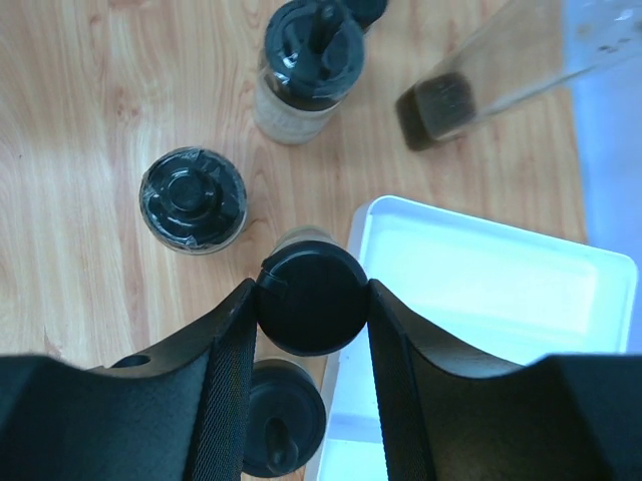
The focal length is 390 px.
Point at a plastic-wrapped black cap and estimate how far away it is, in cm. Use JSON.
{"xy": [193, 189], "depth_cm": 17.9}
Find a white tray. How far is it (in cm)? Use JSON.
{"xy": [525, 295], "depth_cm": 37.7}
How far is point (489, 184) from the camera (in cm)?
37.5
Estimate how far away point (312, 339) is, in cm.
13.9
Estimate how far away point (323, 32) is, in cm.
20.9
